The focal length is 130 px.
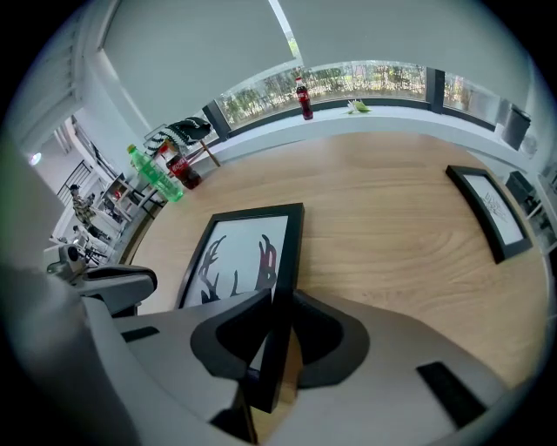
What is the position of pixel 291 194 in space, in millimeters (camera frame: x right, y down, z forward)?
(17, -44, 193)

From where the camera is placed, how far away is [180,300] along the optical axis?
133 mm

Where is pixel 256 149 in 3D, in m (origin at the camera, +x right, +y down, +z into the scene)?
(-0.175, -0.552, 0.882)

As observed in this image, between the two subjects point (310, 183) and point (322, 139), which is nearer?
point (310, 183)

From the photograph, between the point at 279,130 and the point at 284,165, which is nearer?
the point at 284,165

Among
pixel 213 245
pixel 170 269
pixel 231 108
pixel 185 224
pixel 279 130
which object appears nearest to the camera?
pixel 213 245

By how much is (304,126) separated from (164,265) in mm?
884

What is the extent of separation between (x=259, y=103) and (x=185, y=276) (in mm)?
1382

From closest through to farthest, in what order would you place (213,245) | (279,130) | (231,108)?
(213,245) → (279,130) → (231,108)

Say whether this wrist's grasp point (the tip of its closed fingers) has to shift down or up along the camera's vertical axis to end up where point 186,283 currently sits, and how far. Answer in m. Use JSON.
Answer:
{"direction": "down", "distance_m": 0.024}

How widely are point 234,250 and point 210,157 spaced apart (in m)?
1.25

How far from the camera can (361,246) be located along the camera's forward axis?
0.12 m

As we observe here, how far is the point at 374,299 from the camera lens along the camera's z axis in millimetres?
86

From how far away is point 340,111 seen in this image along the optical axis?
2.133 ft

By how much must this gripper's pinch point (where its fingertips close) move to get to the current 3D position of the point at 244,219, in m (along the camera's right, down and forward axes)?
(-0.038, -0.060, 0.058)

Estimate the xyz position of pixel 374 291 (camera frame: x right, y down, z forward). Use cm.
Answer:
(8.0, 5.6, 8.9)

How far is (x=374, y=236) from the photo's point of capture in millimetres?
116

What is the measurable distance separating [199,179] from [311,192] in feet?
1.33

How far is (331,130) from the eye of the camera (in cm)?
63.4

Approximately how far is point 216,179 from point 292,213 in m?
0.31

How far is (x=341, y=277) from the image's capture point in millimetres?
107

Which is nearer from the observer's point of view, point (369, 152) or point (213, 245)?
point (213, 245)

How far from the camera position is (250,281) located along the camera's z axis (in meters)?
0.12

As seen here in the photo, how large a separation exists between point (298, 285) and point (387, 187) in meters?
0.17

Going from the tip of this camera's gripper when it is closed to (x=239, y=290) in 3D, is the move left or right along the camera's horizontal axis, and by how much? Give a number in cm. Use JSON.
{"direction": "left", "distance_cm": 3.4}

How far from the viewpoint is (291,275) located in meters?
0.12

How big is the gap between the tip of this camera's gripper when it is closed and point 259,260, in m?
0.03
